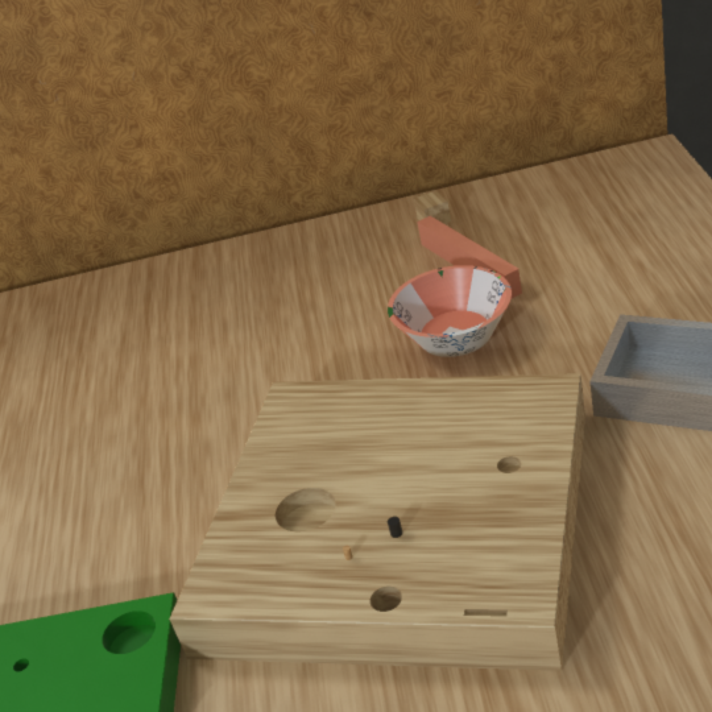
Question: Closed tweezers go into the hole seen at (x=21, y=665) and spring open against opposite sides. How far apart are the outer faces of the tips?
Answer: 0.3 in

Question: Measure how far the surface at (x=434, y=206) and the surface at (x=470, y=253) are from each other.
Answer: 3.6 in

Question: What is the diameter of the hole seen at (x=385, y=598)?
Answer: 0.7 in

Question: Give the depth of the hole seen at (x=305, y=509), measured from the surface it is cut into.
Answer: 0.5 in

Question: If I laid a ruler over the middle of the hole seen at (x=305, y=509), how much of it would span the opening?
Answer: 1.4 in

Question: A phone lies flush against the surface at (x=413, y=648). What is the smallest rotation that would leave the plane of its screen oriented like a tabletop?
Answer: 90 degrees

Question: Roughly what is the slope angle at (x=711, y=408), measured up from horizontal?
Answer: 90 degrees

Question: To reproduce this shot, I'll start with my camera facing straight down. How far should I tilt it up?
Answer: 55 degrees

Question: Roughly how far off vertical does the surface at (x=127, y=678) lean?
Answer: 90 degrees

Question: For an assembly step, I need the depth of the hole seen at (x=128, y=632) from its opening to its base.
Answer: 0.5 in

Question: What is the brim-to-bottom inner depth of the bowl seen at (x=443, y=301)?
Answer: 1.1 in

